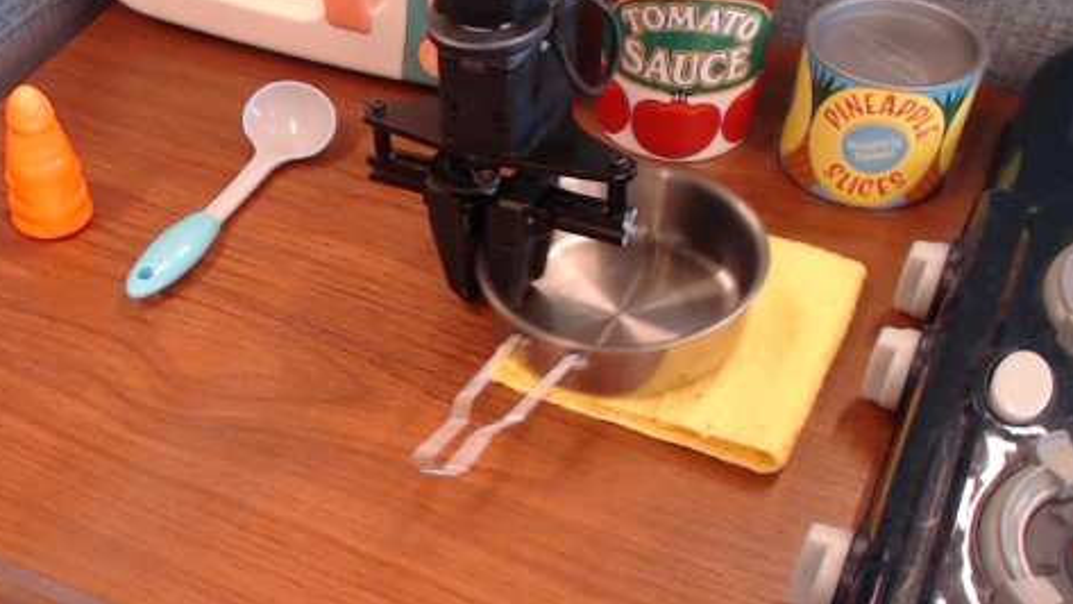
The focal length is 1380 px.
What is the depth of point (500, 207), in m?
0.46
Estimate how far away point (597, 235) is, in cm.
46.1
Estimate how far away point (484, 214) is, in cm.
49.8
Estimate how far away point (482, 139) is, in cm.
45.5
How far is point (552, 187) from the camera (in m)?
0.47
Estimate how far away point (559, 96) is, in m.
0.47
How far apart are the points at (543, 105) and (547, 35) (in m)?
0.03
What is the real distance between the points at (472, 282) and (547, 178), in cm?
5.9
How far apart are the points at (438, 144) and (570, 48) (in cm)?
5.5
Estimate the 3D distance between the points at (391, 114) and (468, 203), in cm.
4.1
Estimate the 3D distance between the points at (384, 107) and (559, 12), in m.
0.07
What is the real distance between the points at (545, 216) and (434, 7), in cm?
7.9
